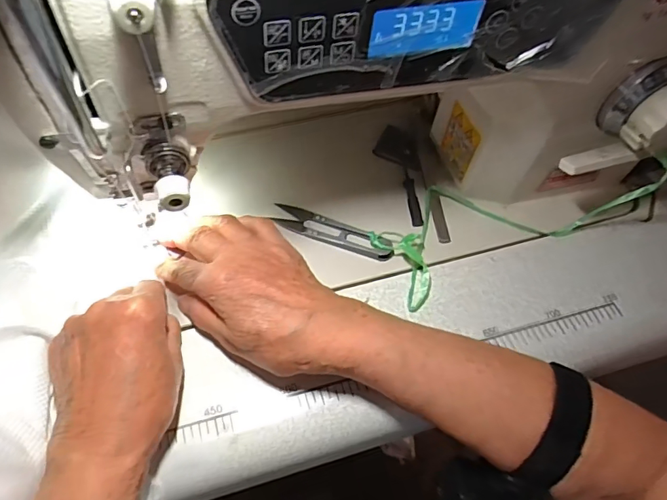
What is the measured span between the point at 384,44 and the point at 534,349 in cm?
23.1

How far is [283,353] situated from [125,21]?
18.9 centimetres

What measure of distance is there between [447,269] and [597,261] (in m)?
0.116

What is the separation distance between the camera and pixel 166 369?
0.268m

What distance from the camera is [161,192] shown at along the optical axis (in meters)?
0.237

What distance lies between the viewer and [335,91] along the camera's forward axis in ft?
0.820

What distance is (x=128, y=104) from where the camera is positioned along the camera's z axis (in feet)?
0.740

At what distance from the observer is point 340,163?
16.41 inches

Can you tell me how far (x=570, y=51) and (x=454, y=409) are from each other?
204 millimetres

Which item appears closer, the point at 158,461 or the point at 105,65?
the point at 105,65

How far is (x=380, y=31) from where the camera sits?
233 mm

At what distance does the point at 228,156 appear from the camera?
0.406 meters

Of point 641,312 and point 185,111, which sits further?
point 641,312

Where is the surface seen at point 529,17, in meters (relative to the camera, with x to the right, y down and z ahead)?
(0.097, -0.116, 0.247)

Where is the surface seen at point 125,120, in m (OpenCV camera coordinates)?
(-0.103, -0.064, 0.232)

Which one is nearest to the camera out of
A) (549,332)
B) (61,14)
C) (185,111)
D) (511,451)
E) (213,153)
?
(61,14)

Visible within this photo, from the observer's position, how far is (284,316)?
28.5 centimetres

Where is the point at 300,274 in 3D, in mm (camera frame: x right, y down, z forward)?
(-23, 17, 321)

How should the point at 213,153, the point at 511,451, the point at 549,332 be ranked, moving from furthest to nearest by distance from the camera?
1. the point at 213,153
2. the point at 549,332
3. the point at 511,451

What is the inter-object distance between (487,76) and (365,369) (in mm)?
178

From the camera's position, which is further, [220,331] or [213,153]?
[213,153]

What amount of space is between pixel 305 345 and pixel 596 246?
0.821ft

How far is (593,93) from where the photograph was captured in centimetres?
32.4
